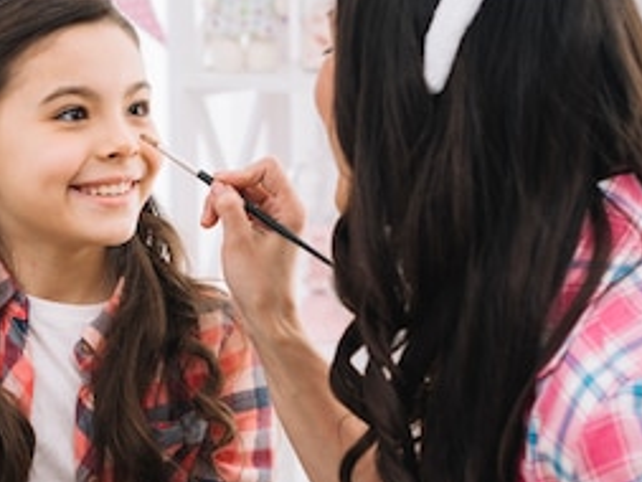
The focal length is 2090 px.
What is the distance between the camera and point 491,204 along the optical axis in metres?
1.41

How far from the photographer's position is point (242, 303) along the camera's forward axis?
1.87m

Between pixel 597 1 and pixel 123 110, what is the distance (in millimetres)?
605

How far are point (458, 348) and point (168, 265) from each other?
615 mm

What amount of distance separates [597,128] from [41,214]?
0.63m

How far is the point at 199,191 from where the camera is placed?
2.92 metres

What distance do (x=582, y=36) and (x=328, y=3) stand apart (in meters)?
1.44

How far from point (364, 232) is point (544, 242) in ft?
0.47

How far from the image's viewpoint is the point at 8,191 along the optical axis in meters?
1.88

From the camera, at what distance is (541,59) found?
1397mm

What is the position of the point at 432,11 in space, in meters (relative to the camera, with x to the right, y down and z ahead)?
(0.08, -0.16, 1.43)

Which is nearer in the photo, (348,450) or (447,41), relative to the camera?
(447,41)

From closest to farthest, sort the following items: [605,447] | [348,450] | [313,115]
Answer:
[605,447] → [348,450] → [313,115]

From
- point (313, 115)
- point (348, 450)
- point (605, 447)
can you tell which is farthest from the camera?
point (313, 115)

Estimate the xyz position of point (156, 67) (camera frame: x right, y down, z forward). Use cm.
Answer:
(-26, -27, 326)

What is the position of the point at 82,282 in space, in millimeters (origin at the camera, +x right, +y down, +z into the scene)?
(-223, 39, 1942)

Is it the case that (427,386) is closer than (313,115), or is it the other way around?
(427,386)

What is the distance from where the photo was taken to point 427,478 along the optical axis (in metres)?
1.42

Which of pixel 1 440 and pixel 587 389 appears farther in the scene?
pixel 1 440

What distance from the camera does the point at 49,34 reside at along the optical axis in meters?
1.87

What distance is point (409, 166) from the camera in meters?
1.44

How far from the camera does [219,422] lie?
1.87 meters

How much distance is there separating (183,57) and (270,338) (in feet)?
3.63
